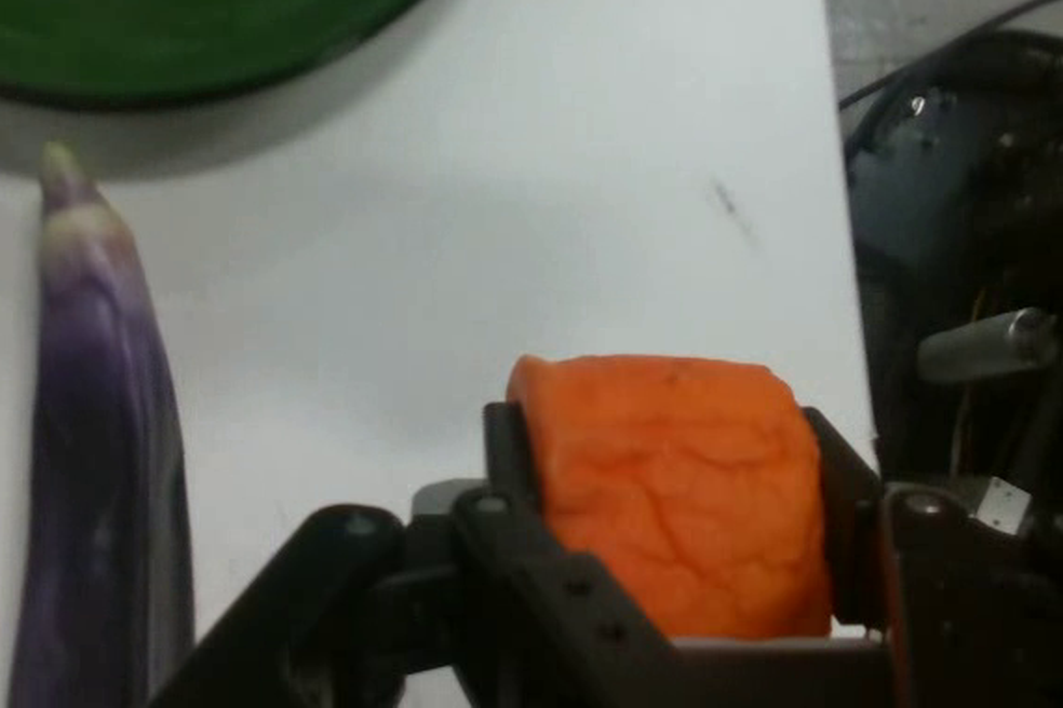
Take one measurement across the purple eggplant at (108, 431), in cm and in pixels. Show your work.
Physical size ≈ 3.5 cm
Edge pixels: (31, 427), (182, 436)
Size in the image = √((182 − 31)² + (436 − 427)²) = 151 px
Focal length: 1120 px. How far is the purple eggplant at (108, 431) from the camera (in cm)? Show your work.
Depth = focal length × physical size / size in the image = 1120 × 3.5 / 151 = 26.0 cm
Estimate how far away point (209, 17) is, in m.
0.296
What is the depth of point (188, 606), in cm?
26.9
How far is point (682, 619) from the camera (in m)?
0.139
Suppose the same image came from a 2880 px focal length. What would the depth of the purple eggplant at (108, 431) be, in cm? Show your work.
Depth = focal length × physical size / size in the image = 2880 × 3.5 / 151 = 66.8 cm
